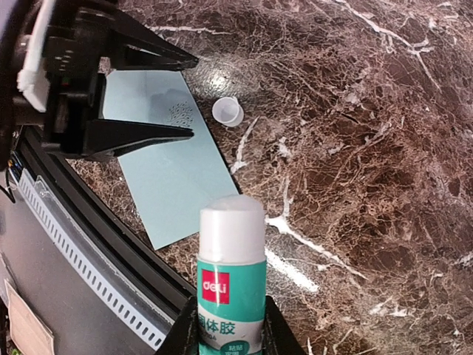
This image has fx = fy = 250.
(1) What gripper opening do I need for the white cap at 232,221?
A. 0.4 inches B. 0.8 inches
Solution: B. 0.8 inches
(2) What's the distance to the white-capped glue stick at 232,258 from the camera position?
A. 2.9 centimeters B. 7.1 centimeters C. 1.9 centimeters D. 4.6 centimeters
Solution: B. 7.1 centimeters
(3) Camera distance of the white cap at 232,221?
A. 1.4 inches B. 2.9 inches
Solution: B. 2.9 inches
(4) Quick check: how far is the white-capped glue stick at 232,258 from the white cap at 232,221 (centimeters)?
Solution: 1.1 centimeters
